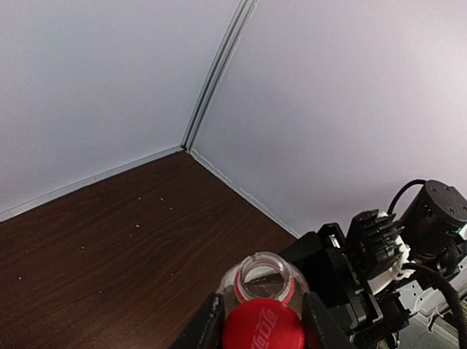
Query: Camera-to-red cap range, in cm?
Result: 8.2 cm
